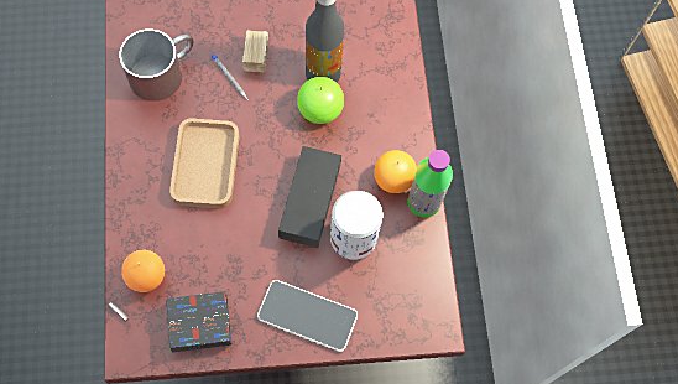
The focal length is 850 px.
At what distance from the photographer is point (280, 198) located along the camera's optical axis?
1.356 m

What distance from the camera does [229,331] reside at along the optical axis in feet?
4.082

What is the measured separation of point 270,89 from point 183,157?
188 mm

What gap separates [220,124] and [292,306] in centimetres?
32.6

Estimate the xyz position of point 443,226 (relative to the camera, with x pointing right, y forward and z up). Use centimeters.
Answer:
(16.6, 134.9, -5.4)

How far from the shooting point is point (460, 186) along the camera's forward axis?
2.095m

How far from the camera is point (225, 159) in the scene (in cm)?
137.6

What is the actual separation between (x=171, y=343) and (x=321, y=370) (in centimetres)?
73.1

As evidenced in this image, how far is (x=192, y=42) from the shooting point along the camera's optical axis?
55.59 inches

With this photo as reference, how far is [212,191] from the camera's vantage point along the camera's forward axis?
1353 millimetres

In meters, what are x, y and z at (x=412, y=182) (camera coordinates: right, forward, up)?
(0.113, 1.307, 0.014)

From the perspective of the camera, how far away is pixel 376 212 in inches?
48.63

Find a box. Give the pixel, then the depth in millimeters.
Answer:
(198, 321), 1244 millimeters

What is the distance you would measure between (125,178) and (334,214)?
36.5cm

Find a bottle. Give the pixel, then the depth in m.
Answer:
(431,183), 1.242 m

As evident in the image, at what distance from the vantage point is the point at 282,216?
130.6 centimetres

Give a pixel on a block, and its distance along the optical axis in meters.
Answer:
(255, 51), 1.423 meters
